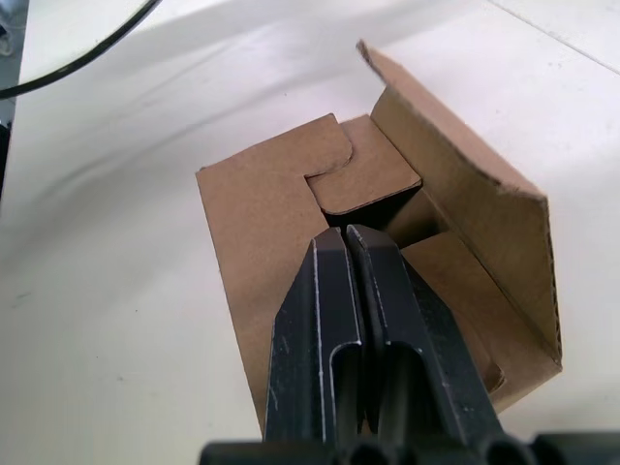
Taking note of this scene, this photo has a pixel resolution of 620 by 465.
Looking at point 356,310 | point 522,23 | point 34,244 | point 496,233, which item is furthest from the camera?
point 522,23

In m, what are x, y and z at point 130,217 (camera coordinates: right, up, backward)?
(-0.100, 0.007, -0.213)

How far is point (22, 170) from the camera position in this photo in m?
0.249

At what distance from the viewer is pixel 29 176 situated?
9.63 inches

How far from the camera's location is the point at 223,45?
12.33 inches

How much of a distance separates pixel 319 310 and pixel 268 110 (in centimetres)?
21.3

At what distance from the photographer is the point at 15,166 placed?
253 mm

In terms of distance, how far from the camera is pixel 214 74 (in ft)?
0.945

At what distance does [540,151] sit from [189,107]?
0.223 meters

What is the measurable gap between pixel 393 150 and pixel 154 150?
17.5 centimetres

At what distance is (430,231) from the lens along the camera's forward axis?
0.117 m

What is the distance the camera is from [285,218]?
11.4cm

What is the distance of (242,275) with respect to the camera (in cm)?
10.6

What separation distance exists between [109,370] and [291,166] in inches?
4.69

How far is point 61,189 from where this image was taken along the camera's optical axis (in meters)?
0.234

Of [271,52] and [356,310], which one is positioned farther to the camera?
[271,52]

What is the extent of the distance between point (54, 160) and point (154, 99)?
0.260 feet

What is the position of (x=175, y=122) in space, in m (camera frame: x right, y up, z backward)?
(-0.090, 0.072, -0.258)

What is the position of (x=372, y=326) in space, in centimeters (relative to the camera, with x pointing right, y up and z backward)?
(1.1, -1.6, -6.4)

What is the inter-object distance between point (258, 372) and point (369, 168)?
7.1 cm

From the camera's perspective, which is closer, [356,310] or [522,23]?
[356,310]

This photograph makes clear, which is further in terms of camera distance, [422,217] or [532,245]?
[422,217]

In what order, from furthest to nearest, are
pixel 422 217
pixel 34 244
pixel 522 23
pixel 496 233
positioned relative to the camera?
1. pixel 522 23
2. pixel 34 244
3. pixel 422 217
4. pixel 496 233
